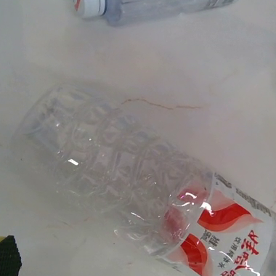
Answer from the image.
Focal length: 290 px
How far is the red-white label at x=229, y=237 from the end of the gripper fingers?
Around 7.7 cm, I'd say.
